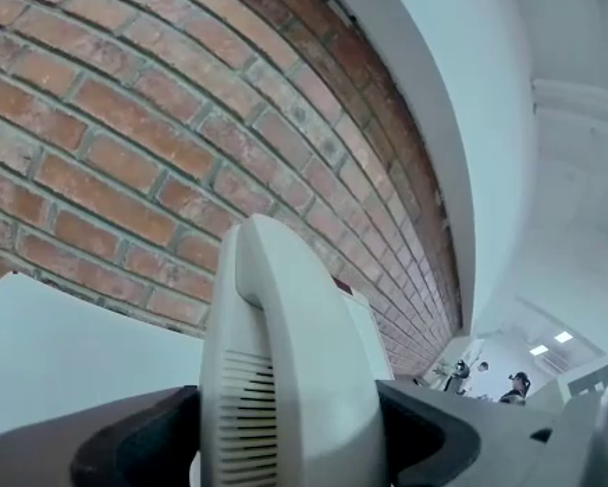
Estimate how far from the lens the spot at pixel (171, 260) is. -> Close to 30.7 centimeters.
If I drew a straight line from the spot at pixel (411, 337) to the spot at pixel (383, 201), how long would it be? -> Straight line: 90.2 centimeters.
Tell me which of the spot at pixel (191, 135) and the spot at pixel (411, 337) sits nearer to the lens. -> That would be the spot at pixel (191, 135).
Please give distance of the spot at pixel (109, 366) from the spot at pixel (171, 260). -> Around 18.8 centimeters, point to point.
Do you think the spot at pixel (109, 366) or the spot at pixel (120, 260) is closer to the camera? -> Should be the spot at pixel (109, 366).
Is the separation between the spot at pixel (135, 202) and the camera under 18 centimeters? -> Nope
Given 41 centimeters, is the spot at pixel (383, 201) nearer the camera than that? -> Nope
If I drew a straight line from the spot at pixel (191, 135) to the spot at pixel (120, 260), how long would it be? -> Around 22.1 centimeters.
